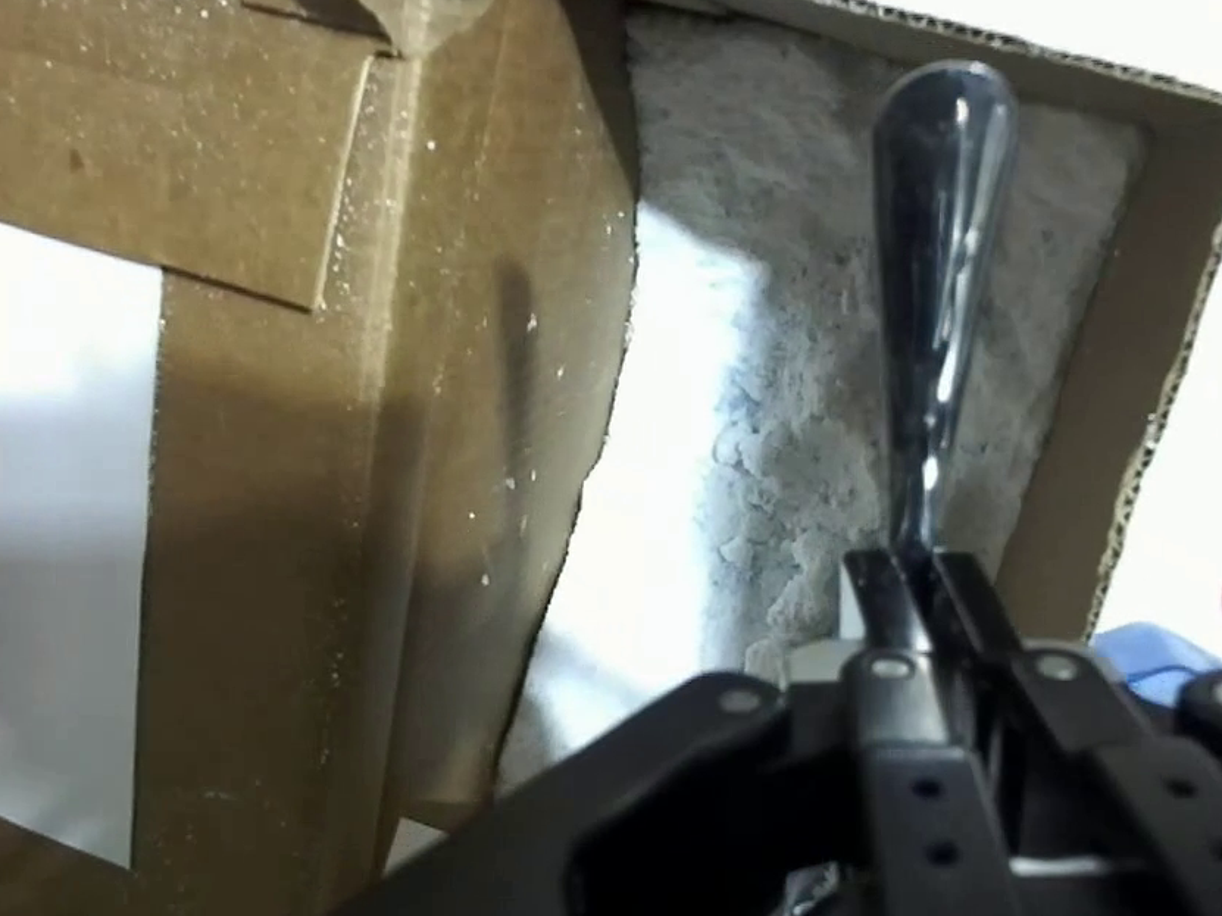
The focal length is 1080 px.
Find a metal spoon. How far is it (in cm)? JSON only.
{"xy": [947, 230], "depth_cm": 15.0}
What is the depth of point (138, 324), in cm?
22.5
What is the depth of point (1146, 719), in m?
0.121
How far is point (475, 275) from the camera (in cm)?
25.6
